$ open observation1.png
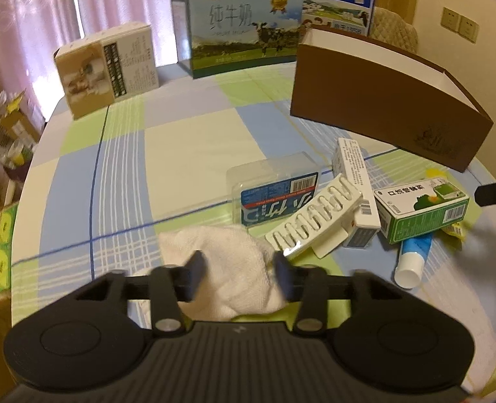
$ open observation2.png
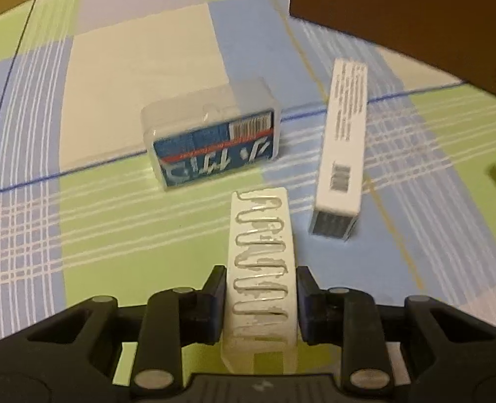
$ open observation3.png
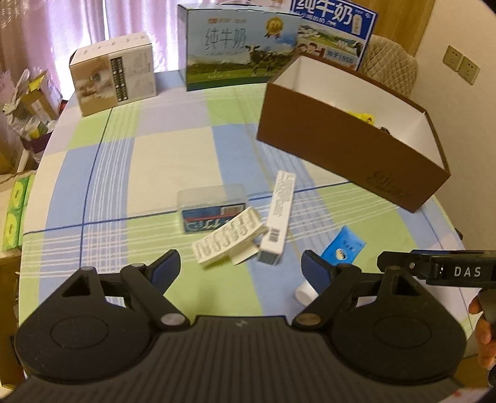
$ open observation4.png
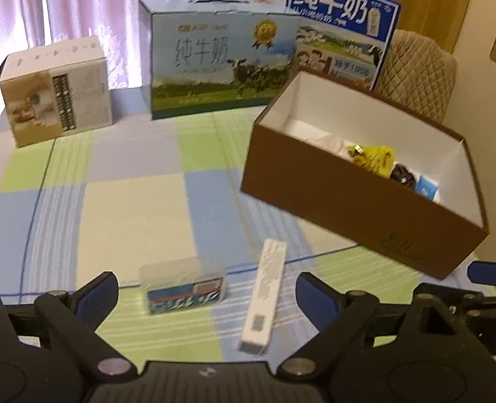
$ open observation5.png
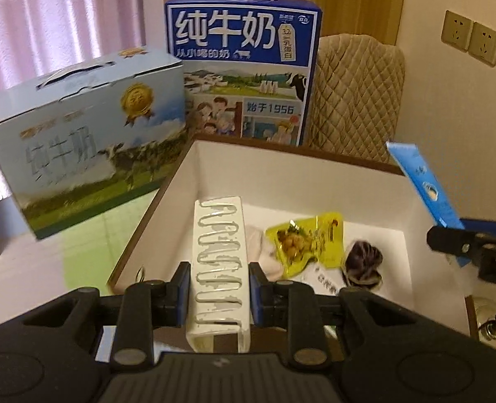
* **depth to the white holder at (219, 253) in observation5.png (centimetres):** 13.7
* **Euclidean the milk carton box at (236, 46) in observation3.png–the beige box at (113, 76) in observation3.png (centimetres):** 27.6
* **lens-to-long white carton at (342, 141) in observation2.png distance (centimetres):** 22.1
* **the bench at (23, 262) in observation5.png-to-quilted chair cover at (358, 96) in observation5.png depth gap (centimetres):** 34.3
